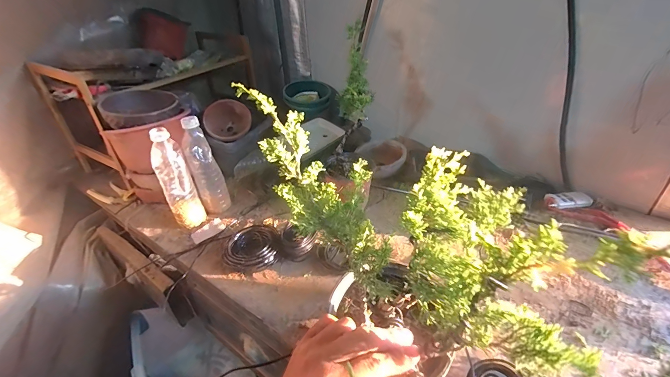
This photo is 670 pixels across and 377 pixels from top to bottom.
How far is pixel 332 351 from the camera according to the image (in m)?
0.264

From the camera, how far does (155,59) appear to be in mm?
706

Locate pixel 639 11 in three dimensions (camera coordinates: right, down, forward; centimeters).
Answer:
(49.2, -28.5, 50.6)

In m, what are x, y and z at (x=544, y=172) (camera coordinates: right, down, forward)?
(0.474, -0.037, 0.709)

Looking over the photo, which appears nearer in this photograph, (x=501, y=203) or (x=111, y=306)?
(x=501, y=203)

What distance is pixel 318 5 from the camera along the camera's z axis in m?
0.867

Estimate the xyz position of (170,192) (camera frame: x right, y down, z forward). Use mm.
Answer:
(-314, 7, 596)

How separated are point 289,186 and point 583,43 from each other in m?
0.630

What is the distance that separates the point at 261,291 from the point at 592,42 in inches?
28.33

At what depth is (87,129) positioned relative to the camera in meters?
0.935

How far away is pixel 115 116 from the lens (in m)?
0.588

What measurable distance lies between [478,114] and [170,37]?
0.833 m

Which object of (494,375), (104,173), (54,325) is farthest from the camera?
(104,173)

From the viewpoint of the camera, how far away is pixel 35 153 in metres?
0.709

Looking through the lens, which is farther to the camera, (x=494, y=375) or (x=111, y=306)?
(x=111, y=306)

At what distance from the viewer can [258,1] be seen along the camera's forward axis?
1001 millimetres

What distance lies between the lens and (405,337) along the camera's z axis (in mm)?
288

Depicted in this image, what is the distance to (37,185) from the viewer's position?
71.8cm

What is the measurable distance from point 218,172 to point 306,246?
248 millimetres

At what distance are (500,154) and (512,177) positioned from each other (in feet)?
0.202

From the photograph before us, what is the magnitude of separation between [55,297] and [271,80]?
32.56 inches

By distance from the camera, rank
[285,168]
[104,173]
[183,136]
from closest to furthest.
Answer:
[285,168], [183,136], [104,173]

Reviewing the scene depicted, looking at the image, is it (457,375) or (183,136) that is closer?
(457,375)
